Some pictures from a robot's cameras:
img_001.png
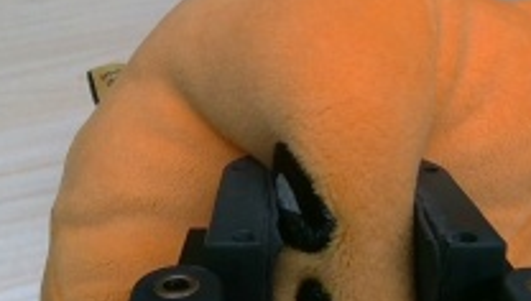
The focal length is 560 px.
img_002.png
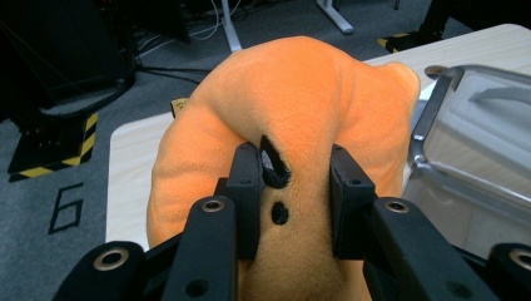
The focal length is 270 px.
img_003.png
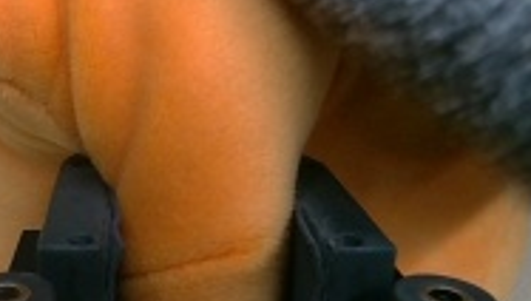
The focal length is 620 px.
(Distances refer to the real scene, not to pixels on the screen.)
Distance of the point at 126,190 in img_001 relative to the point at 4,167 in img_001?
16.9 centimetres.
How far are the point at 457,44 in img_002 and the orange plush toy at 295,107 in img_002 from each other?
60.5 centimetres.
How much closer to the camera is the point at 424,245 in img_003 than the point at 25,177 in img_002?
108.2 centimetres.
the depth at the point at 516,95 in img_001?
10.3 centimetres.
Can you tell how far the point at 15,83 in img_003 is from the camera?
8.7 centimetres.
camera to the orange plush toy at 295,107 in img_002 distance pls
8.3 centimetres.
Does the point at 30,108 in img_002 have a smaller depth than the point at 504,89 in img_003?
No.
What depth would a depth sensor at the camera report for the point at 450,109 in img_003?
8.1 centimetres.
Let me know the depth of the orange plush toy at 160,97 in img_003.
8.4 centimetres.
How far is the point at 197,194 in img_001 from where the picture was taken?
10.0 centimetres.
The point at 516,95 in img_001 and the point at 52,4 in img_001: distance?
27.4 centimetres.
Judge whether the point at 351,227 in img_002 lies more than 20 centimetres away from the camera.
No.
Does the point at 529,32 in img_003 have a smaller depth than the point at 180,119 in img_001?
Yes.
